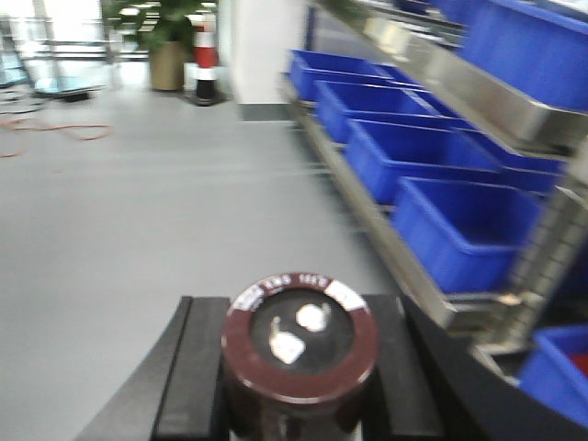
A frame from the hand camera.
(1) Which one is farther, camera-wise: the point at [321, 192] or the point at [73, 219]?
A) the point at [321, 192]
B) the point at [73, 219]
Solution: A)
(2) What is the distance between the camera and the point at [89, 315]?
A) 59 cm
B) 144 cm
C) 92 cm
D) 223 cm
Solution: B)
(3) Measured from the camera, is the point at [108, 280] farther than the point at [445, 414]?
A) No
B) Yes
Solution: B)
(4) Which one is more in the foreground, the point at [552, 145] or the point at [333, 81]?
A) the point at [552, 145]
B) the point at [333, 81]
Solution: A)
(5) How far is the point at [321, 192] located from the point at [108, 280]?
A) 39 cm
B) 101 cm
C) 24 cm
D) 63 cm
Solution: B)
